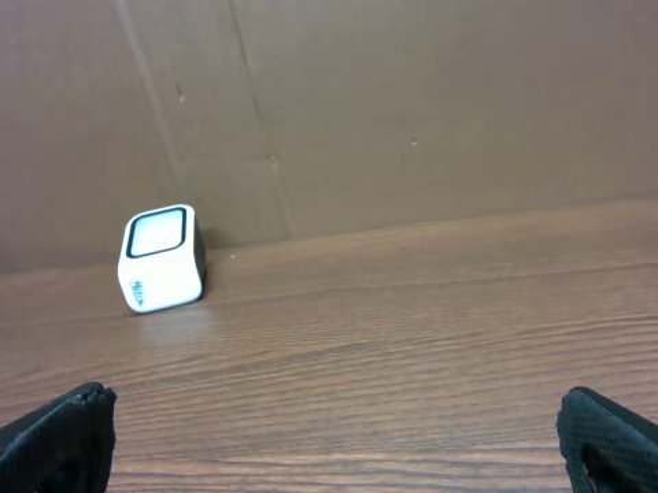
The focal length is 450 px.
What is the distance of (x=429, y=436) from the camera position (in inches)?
11.94

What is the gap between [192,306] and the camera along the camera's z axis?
53.6 cm

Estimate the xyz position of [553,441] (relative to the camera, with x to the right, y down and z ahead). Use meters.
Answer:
(0.145, 0.126, 0.280)

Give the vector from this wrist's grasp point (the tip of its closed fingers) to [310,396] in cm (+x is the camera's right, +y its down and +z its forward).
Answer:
(-1.8, 8.7, 26.6)

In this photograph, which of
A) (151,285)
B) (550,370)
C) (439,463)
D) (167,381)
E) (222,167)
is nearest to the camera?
(439,463)

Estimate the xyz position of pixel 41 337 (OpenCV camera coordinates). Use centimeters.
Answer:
(-34.1, 10.8, 53.9)

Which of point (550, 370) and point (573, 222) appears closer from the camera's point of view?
point (550, 370)

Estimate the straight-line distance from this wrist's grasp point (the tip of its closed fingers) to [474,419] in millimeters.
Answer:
250

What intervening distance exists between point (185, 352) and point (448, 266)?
11.68 inches

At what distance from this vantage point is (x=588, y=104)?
0.52 m

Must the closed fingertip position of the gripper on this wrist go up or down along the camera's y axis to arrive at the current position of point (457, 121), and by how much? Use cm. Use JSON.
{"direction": "up", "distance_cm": 19.3}

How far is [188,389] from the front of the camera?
0.40m

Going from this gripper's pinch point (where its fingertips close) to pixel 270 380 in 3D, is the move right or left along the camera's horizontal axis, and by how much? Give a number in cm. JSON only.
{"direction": "left", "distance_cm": 5.4}

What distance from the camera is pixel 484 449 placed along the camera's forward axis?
0.935ft

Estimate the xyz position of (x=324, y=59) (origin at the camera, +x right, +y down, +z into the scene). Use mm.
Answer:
(-5, -230, 544)

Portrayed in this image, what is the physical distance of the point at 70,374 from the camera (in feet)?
1.50

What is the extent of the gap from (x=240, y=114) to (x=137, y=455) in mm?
416

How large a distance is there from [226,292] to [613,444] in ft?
1.67

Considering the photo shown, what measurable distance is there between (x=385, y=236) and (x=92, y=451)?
1.758 feet

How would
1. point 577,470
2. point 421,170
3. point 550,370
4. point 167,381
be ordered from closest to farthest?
point 577,470 → point 550,370 → point 167,381 → point 421,170

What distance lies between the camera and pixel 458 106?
544mm

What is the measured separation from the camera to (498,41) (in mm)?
506

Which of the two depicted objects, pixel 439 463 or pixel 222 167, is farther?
pixel 222 167

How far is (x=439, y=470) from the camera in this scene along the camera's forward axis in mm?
279

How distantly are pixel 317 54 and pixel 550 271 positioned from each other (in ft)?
1.21

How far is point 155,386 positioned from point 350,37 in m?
0.44

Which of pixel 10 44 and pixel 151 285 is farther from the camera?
pixel 10 44
